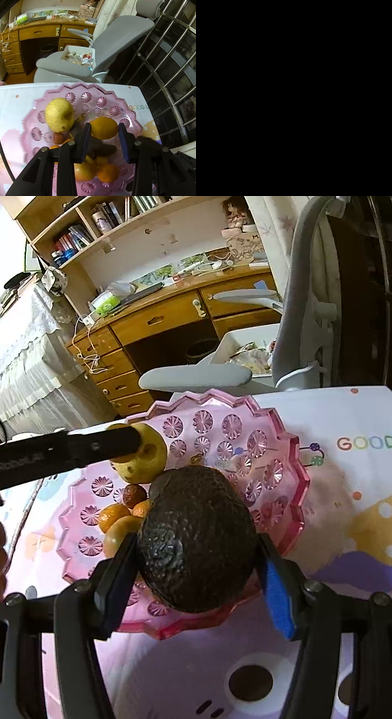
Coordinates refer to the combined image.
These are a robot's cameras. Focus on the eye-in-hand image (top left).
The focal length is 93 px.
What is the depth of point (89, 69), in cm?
36.7
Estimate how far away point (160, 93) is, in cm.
44.9
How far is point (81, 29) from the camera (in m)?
0.674
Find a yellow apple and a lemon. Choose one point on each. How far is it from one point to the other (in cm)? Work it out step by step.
Yellow apple: pixel (59, 115), depth ~ 15.4 cm
Lemon: pixel (104, 128), depth ~ 11.0 cm
Difference across the image ~ 8.1 cm
Depth difference = 15.4 - 11.0 = 4.4 cm
Straight-line distance = sqrt(difference across the image**2 + depth difference**2) = sqrt(8.1**2 + 4.4**2) = 9.2 cm
